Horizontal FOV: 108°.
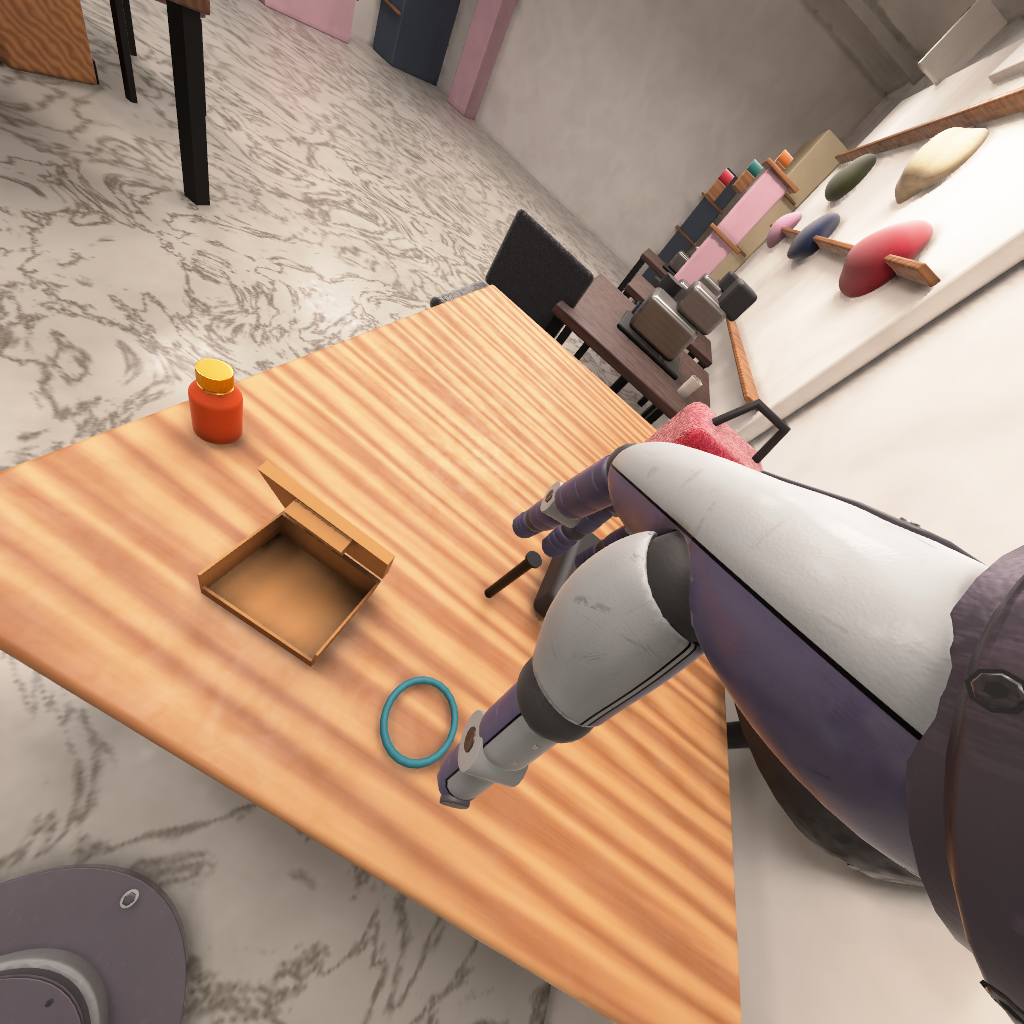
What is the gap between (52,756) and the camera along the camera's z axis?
77.4 cm

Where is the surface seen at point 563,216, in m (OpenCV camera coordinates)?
(0.881, -5.053, 6.254)

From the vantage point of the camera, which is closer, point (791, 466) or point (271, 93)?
point (791, 466)

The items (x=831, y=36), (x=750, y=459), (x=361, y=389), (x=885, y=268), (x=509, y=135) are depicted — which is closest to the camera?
(x=361, y=389)

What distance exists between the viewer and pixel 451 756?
0.428ft

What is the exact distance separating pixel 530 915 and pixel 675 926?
25.6 cm

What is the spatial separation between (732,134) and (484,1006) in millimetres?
8991

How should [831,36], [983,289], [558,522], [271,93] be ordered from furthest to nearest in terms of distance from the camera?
[831,36] > [271,93] > [983,289] > [558,522]

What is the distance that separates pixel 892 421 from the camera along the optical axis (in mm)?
1304

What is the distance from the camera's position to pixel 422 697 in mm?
519

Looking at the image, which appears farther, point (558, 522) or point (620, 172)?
point (620, 172)

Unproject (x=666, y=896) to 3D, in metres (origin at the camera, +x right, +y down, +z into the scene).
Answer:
(0.234, 0.582, 0.553)

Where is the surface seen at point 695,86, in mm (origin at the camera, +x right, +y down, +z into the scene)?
(2698, -6255, 5376)

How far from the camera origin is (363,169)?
3.065 metres

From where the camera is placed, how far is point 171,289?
1.508m

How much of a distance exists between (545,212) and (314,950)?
754.3 cm

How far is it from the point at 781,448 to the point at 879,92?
7.092 metres

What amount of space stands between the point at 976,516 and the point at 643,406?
2909 millimetres

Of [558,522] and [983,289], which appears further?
[983,289]

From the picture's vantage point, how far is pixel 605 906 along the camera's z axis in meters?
0.504

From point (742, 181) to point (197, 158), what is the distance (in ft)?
16.281

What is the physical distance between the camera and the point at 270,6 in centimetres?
389.5

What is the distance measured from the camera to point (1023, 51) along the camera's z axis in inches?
77.79
